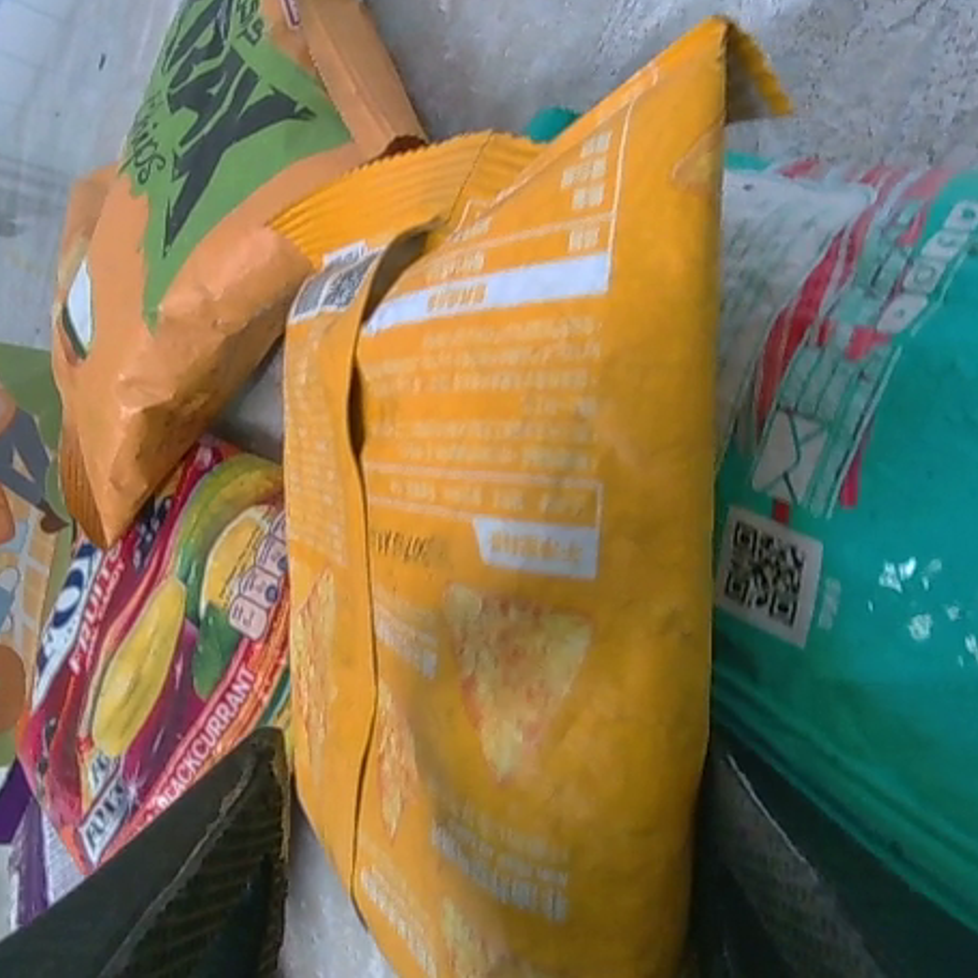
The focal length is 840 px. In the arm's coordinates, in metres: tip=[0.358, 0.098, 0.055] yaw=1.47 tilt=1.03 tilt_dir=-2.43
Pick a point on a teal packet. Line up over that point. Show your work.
Teal packet: pixel (936, 484)
Spot straight below the gripper: (488, 770)
Gap right in the image: about 0.042 m
Gap up in the image: about 0.029 m
Image right, in the arm's axes = (cos(yaw), sin(yaw)) = (cos(1.47), sin(1.47)) = (0.101, 0.995)
Image up, in the arm's axes = (-sin(yaw), cos(yaw)) = (-0.995, 0.101)
Move = gap right * image right + gap up * image up = 0.042 * (0.101, 0.995) + 0.029 * (-0.995, 0.101) = (-0.025, 0.045) m
Goal = tip + move = (0.358, 0.098) + (-0.025, 0.045) = (0.333, 0.143) m
Distance to move = sqrt((-0.025)^2 + 0.045^2) = 0.051 m
Lined up to begin with (within 0.02 m)? 0.051 >= 0.02, so no
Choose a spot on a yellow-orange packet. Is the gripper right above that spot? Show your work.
Yellow-orange packet: pixel (527, 592)
Spot straight below the gripper: (488, 770)
Gap right in the image: about 0.012 m
Gap up in the image: about 0.019 m
Image right, in the arm's axes = (cos(yaw), sin(yaw)) = (cos(1.47), sin(1.47)) = (0.101, 0.995)
Image up, in the arm's axes = (-sin(yaw), cos(yaw)) = (-0.995, 0.101)
Move = gap right * image right + gap up * image up = 0.012 * (0.101, 0.995) + 0.019 * (-0.995, 0.101) = (-0.018, 0.014) m
Goal = tip + move = (0.358, 0.098) + (-0.018, 0.014) = (0.340, 0.112) m
Distance to move = sqrt((-0.018)^2 + 0.014^2) = 0.023 m
Lined up (within 0.02 m)? 0.023 >= 0.02, so no
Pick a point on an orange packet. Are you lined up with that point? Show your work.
Orange packet: pixel (205, 226)
Spot straight below the gripper: (488, 770)
Gap right in the image: about -0.106 m
Gap up in the image: about 0.108 m
Image right, in the arm's axes = (cos(yaw), sin(yaw)) = (cos(1.47), sin(1.47)) = (0.101, 0.995)
Image up, in the arm's axes = (-sin(yaw), cos(yaw)) = (-0.995, 0.101)
Move = gap right * image right + gap up * image up = -0.106 * (0.101, 0.995) + 0.108 * (-0.995, 0.101) = (-0.118, -0.095) m
Goal = tip + move = (0.358, 0.098) + (-0.118, -0.095) = (0.240, 0.003) m
Distance to move = sqrt((-0.118)^2 + (-0.095)^2) = 0.151 m
Lined up (within 0.02 m)? 0.151 >= 0.02, so no
